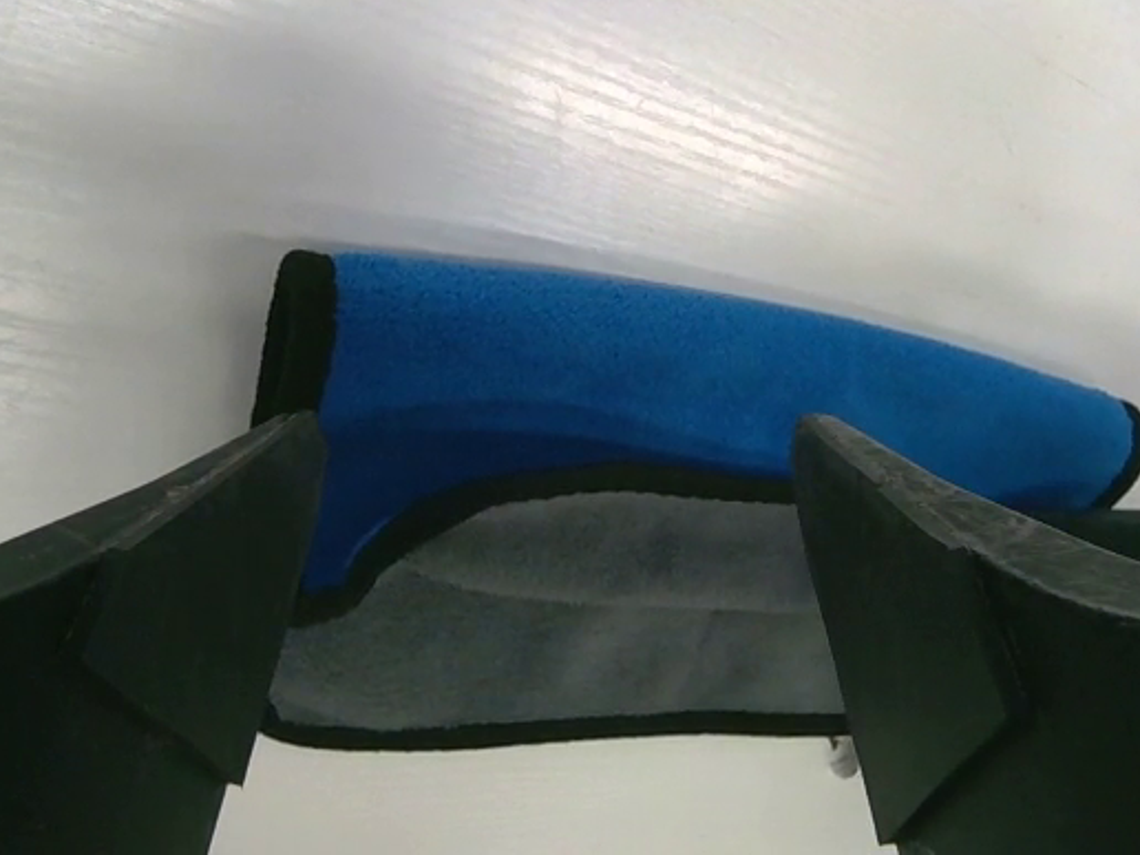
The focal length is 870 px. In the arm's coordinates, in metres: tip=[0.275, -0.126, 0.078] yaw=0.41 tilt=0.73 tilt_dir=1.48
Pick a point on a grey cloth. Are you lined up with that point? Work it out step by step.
Grey cloth: pixel (579, 606)
Where the gripper would land if it went straight down: (469, 351)
Error right in the picture ≈ 0.031 m
Error up in the picture ≈ -0.080 m
Picture right, in the arm's axes = (cos(yaw), sin(yaw)) = (cos(0.41), sin(0.41)) = (0.917, 0.399)
Picture up, in the arm's axes = (-sin(yaw), cos(yaw)) = (-0.399, 0.917)
Move = error right × picture right + error up × picture up = 0.031 × (0.917, 0.399) + (-0.080) × (-0.399, 0.917) = (0.060, -0.061) m
Target = tip + move = (0.275, -0.126) + (0.060, -0.061) = (0.335, -0.187) m
Length of the move = √(0.060² + (-0.061)²) = 0.086 m
Lined up (within 0.02 m)? 0.086 ≥ 0.02, so no
